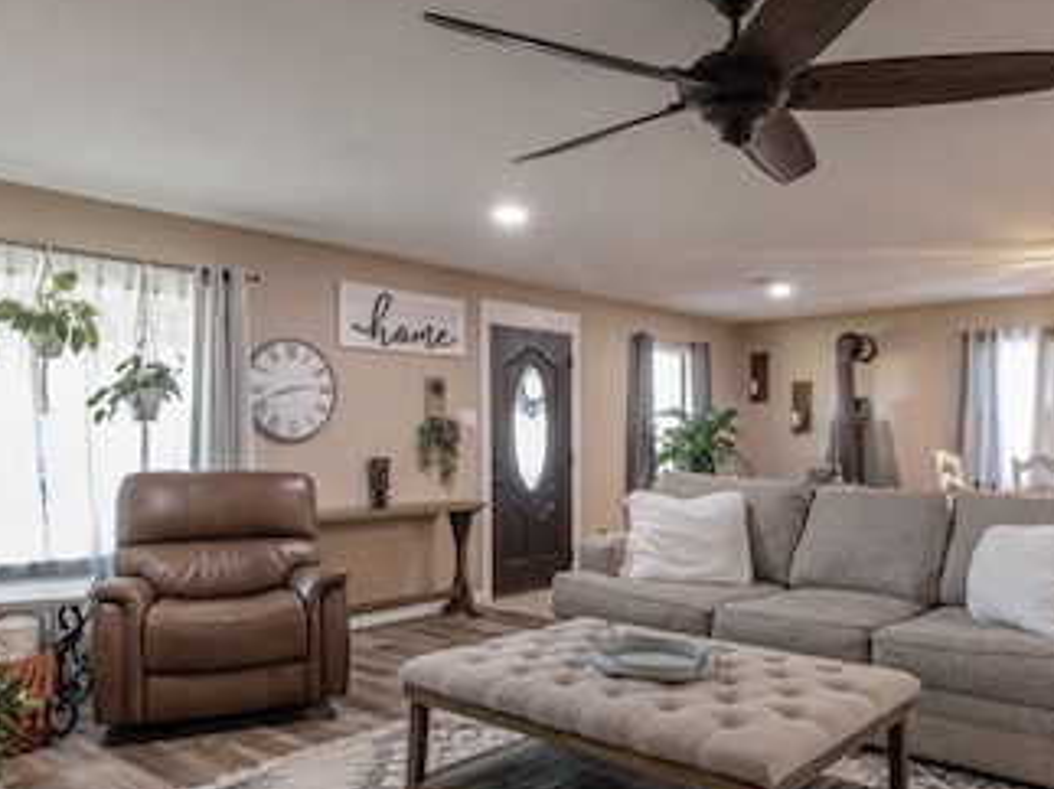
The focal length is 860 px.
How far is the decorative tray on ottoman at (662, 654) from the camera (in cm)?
251.2
